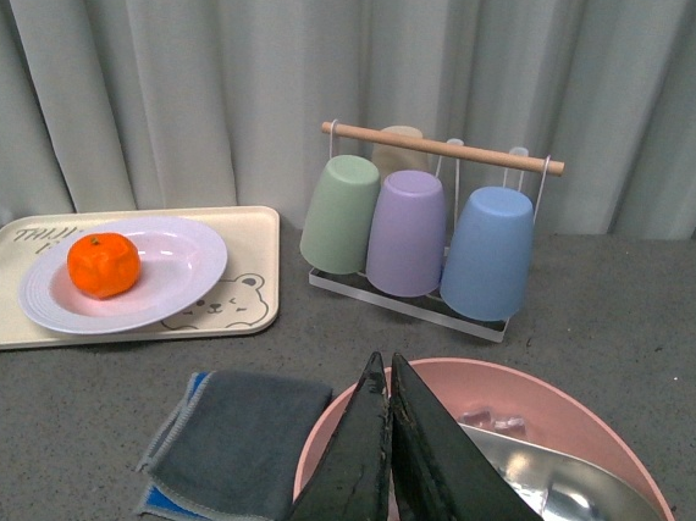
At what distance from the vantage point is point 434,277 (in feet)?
1.577

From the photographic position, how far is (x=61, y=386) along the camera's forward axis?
448 millimetres

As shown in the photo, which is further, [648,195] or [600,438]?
[648,195]

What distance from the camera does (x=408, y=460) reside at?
79 mm

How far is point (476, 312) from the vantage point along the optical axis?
0.455 meters

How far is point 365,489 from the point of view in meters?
0.065

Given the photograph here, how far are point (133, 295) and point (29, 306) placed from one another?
0.105 metres

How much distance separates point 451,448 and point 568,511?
24.4 cm

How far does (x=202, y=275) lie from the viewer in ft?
1.863

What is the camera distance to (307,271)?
0.614 meters

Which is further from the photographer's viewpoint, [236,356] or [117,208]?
[117,208]

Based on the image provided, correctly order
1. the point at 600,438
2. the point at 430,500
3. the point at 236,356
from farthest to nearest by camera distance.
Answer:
the point at 236,356, the point at 600,438, the point at 430,500

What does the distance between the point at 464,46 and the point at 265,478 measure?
53.8 centimetres

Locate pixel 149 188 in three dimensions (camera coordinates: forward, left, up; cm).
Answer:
(69.3, 28.7, 10.4)

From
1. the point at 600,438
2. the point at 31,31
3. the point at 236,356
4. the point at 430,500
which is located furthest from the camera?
the point at 31,31

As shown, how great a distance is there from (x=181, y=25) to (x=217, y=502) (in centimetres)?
50.1

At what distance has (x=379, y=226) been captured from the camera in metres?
0.467

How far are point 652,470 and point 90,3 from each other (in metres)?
0.736

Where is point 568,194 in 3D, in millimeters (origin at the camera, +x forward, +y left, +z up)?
(702, -315, 95)

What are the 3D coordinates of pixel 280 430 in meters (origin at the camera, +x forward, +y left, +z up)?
(0.390, 0.055, -0.137)

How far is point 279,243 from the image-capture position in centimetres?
66.9

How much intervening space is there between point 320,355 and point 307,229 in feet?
0.436
